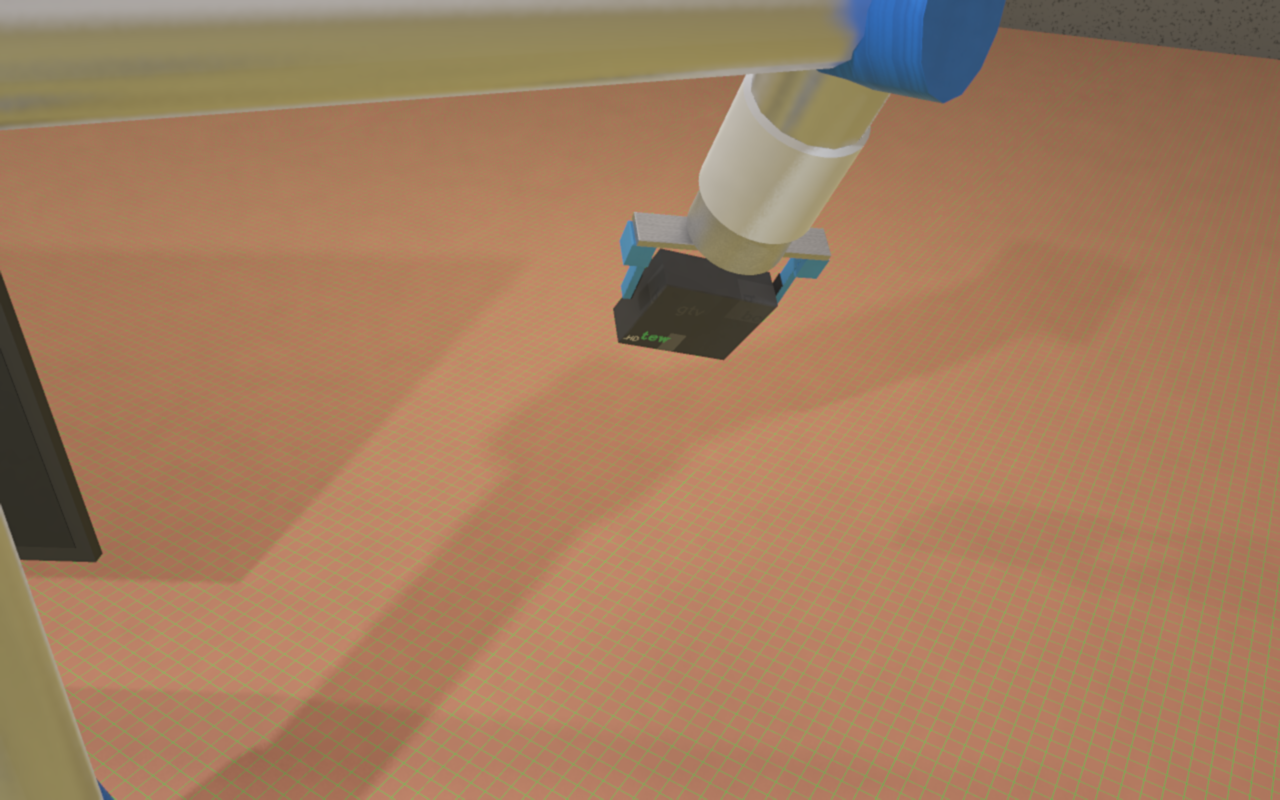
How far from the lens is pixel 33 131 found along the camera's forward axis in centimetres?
167.3

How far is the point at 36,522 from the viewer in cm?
58.0

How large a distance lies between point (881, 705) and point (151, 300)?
3.010 feet

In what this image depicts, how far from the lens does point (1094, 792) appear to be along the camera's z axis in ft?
1.934

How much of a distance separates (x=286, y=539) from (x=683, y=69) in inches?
21.19

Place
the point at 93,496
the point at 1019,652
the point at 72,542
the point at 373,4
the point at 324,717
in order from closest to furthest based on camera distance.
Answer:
the point at 373,4 < the point at 72,542 < the point at 324,717 < the point at 1019,652 < the point at 93,496

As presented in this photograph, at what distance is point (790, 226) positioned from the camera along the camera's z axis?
0.554 m

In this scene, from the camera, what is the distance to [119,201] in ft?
4.593

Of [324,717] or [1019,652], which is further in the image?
[1019,652]

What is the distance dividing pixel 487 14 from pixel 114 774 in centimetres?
51.2

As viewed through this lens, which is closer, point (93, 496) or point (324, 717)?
point (324, 717)

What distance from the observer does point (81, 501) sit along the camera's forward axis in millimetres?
578

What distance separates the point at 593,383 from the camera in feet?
3.232

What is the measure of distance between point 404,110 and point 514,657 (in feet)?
4.431

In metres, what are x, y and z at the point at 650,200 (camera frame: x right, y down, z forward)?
(0.015, -0.282, 1.413)

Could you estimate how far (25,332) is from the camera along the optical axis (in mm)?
1070

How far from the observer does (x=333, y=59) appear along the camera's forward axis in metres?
0.315

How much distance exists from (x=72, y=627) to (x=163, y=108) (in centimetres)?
53.0

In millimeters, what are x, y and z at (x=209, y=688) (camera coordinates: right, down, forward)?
(-281, 188, 654)

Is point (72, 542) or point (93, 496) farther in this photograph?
point (93, 496)

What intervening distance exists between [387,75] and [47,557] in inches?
16.78

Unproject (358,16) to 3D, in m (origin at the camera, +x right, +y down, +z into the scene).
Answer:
(-0.087, -0.119, 0.310)

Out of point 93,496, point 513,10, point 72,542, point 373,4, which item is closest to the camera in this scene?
point 373,4
